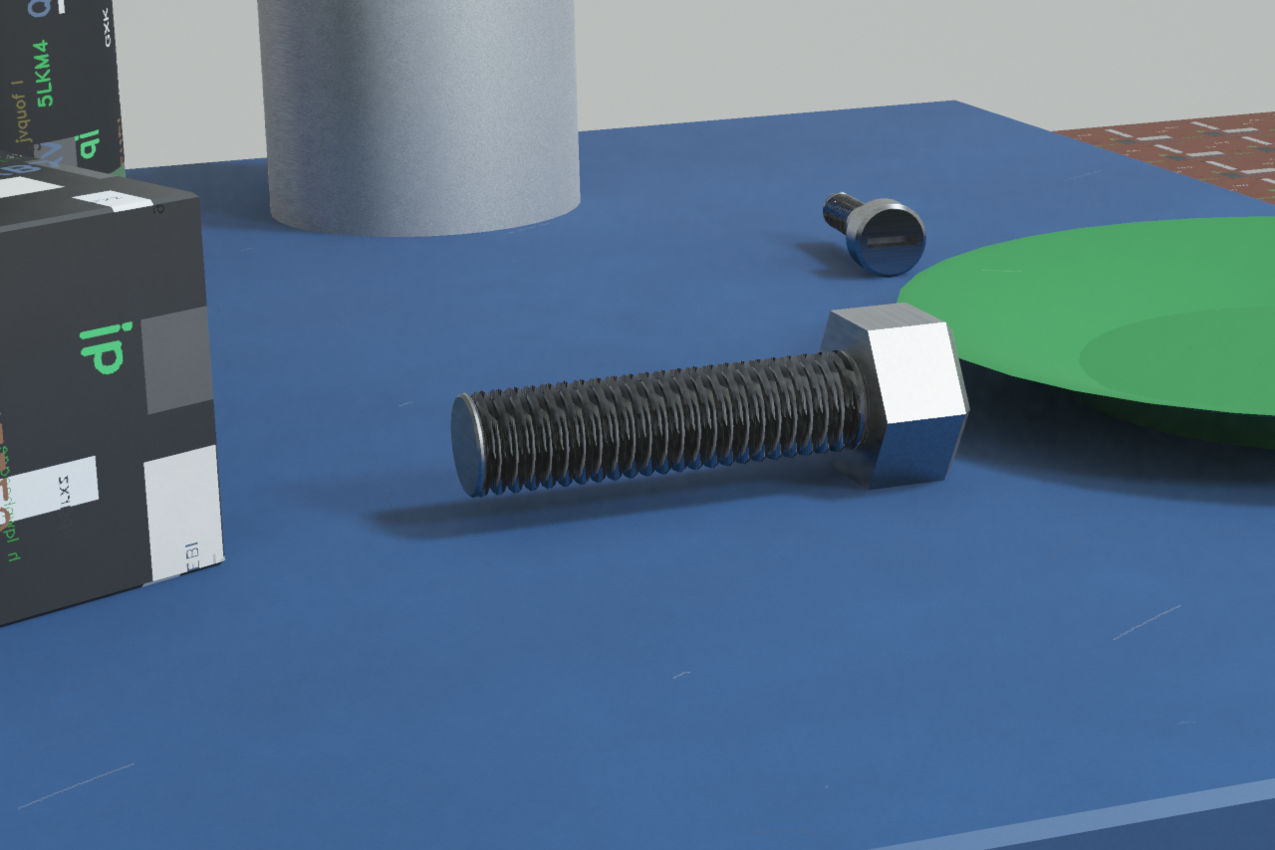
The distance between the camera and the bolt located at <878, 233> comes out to 68.2 cm.
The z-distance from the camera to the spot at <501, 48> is 74.4 cm.
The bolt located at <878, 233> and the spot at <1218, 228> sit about 8.4 cm from each other.
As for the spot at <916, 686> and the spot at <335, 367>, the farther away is the spot at <335, 367>.
